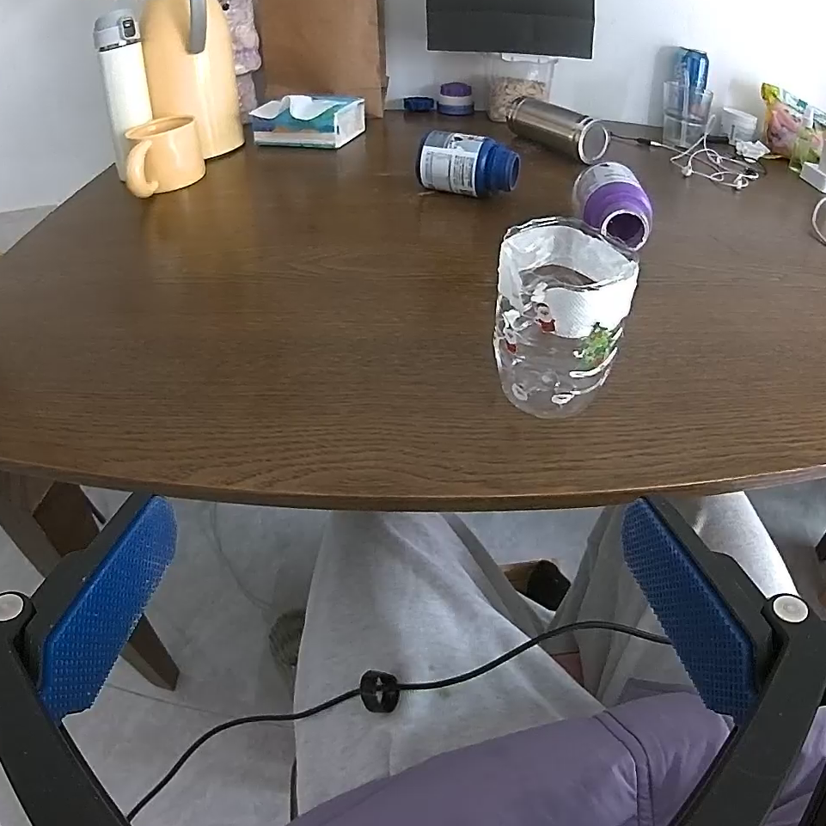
Operator: Is a leftward move in the image the correct choice for getting from the yellow mug to the blue pill bottle located at (455, 161)?
A. no B. yes
Robot: A
Operator: In a left-right flipped copy of this picture, which side would the yellow mug be on relative to the blue pill bottle located at (455, 161), right or left?
A. left B. right
Robot: B
